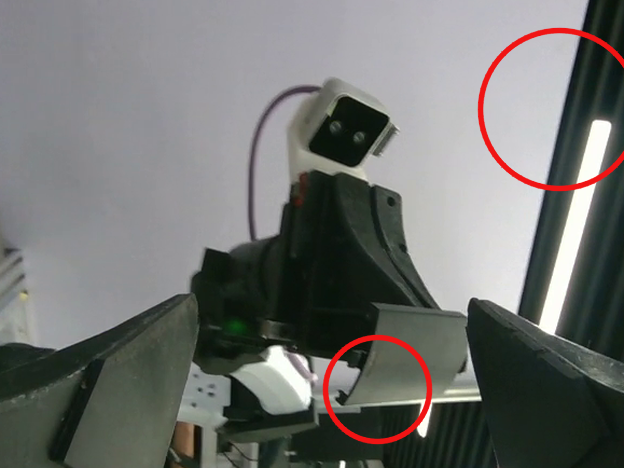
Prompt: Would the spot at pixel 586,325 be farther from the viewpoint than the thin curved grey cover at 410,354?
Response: Yes.

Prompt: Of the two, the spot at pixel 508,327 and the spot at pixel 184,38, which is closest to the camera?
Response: The spot at pixel 508,327.

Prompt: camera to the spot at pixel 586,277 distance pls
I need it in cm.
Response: About 225cm.

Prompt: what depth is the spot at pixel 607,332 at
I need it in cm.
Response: About 212cm.

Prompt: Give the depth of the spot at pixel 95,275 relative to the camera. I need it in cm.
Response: About 80cm.

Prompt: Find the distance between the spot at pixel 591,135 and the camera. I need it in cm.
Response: About 220cm.

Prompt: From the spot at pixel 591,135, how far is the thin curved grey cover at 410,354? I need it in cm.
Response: About 248cm.

